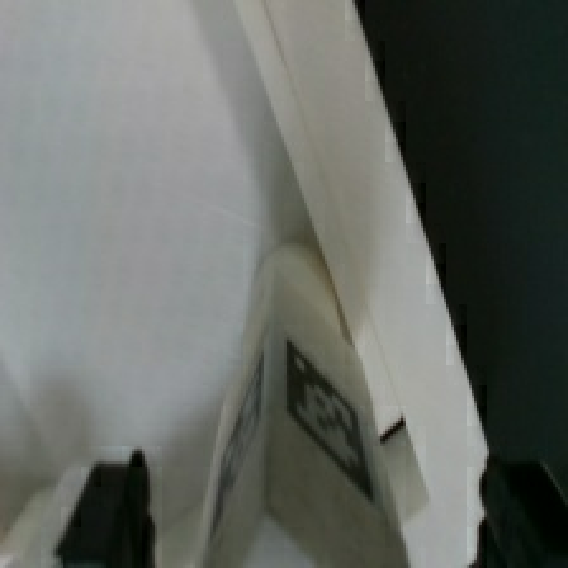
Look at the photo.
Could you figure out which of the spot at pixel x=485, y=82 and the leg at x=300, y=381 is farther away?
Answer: spot at pixel x=485, y=82
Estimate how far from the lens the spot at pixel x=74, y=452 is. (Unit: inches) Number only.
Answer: 6.4
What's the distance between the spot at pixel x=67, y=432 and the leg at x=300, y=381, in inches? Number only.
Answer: 4.7
